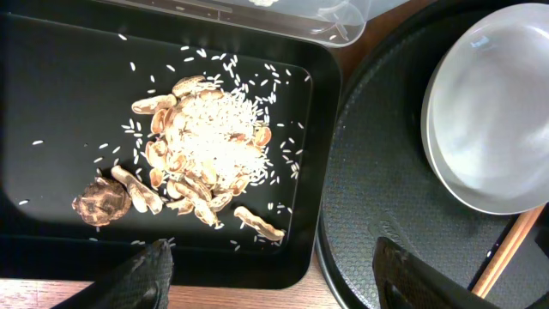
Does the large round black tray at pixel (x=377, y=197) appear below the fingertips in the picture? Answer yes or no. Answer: No.
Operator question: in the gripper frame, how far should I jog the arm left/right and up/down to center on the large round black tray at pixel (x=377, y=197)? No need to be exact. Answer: 0.10 metres right, 0.08 metres down.
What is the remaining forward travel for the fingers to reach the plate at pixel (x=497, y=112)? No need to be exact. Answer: Around 0.19 metres.
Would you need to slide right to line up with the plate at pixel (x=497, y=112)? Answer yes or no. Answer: Yes.
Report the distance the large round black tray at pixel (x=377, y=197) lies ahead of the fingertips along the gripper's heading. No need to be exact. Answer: Around 0.15 metres.
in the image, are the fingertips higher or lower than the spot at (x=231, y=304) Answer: Higher.
